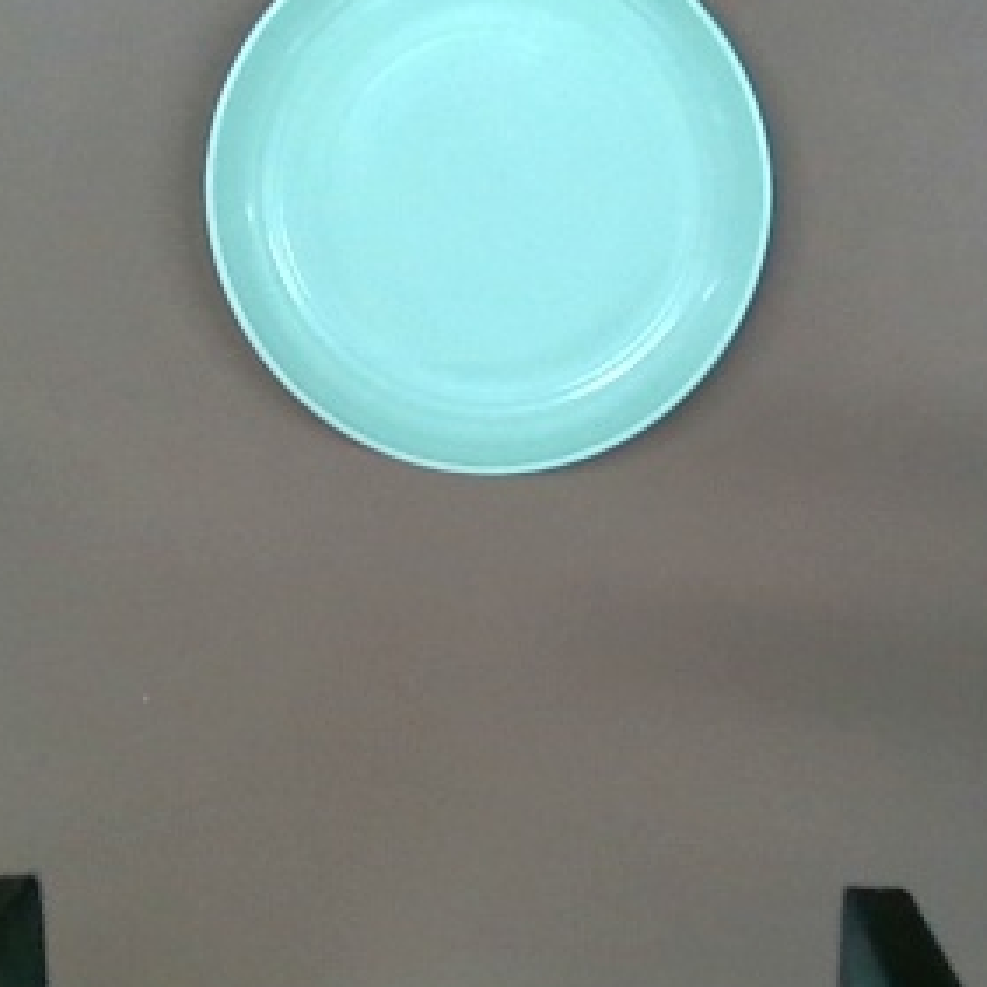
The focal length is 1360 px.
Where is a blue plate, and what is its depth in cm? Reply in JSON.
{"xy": [491, 152], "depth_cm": 49.3}
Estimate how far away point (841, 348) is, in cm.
51.7
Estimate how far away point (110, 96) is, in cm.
49.2
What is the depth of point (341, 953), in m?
0.587
